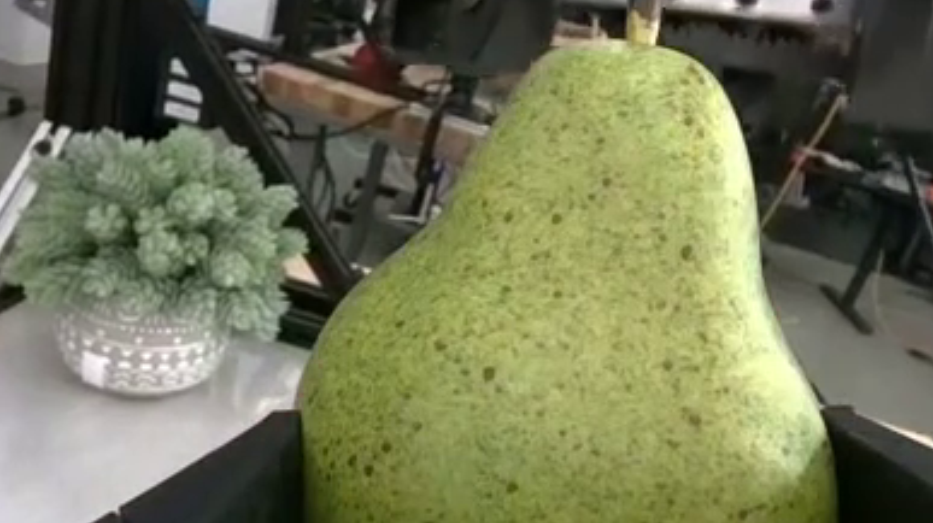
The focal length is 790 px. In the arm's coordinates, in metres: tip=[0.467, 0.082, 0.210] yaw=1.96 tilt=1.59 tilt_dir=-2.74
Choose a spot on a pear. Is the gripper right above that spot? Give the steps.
Pear: at (570, 384)
Spot straight below the gripper: (580, 452)
Offset right in the image ≈ -0.009 m
Offset up in the image ≈ -0.017 m (measured parallel to the ground, though from here the point appears above the landing spot)
Image right, in the arm's axes = (cos(yaw), sin(yaw)) = (cos(1.96), sin(1.96)) = (-0.379, 0.925)
Image up, in the arm's axes = (-sin(yaw), cos(yaw)) = (-0.925, -0.379)
Move = offset right × image right + offset up × image up = -0.009 × (-0.379, 0.925) + (-0.017) × (-0.925, -0.379) = (0.019, -0.002) m
New position = tip + move = (0.467, 0.082) + (0.019, -0.002) = (0.486, 0.080) m
Distance to move = √(0.019² + (-0.002)²) = 0.019 m
Lined up (within 0.02 m)? 0.019 < 0.02, so yes
